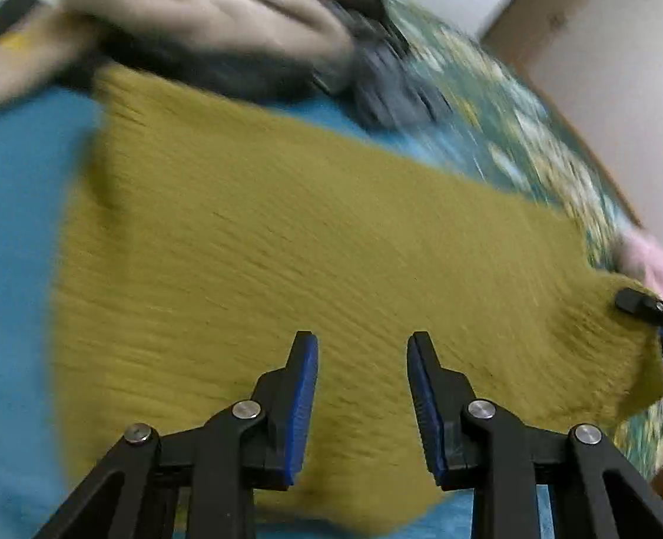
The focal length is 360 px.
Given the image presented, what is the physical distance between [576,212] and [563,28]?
2.888 metres

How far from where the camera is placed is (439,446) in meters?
0.076

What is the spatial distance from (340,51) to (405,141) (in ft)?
0.447

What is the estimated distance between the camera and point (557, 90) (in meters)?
2.265

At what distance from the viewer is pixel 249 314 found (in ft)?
0.597

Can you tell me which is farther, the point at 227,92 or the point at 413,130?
the point at 413,130

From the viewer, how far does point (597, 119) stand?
1954mm

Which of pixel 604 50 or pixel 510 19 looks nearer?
pixel 604 50

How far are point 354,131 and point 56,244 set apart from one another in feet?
0.990

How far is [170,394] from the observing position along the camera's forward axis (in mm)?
149

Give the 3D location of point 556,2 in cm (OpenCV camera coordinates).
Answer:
(199.8, -241.8, 213.3)

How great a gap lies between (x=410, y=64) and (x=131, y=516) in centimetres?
74.7

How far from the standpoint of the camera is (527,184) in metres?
0.537

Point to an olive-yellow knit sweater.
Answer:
(301, 257)

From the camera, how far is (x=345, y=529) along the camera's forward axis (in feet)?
0.525

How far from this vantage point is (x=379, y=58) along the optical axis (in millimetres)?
390

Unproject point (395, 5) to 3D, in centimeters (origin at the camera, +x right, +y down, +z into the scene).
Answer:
(21.5, -94.6, 103.3)

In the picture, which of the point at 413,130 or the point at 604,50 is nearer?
the point at 413,130
